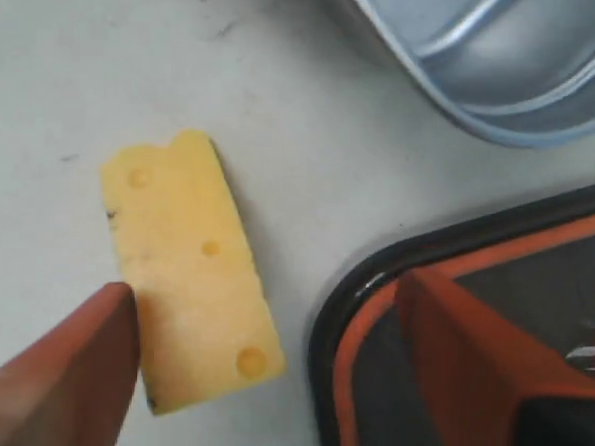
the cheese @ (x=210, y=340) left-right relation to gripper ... left
